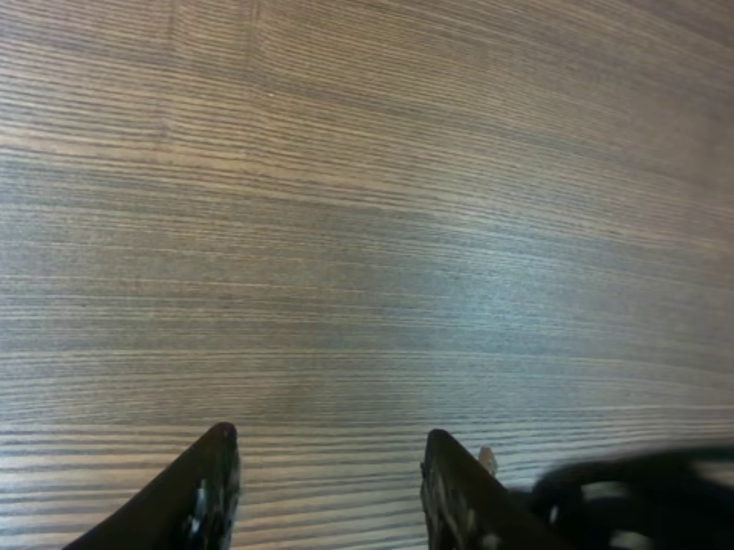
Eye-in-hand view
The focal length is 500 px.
the spot at 167,101 z distance from camera:
23 cm.
estimated depth of the spot at 410,471:
31 cm.
distance the spot at 40,28 to the spot at 352,165:
15 cm.
